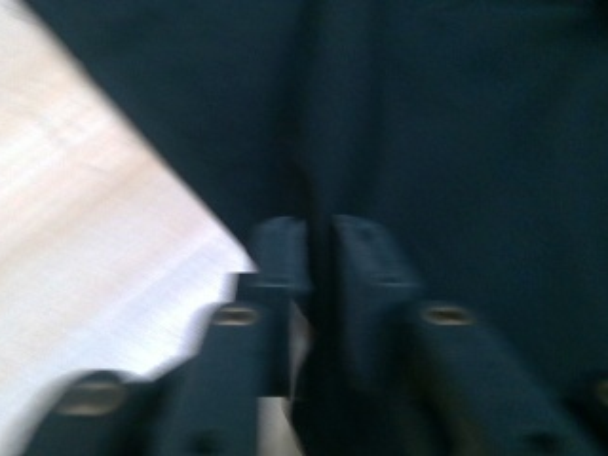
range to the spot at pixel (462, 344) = 6.4 cm.
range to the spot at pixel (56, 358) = 12.3 cm.
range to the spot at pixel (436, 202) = 14.4 cm.
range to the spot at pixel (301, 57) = 17.1 cm.
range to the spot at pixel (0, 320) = 12.7 cm.
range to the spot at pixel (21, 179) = 14.8 cm.
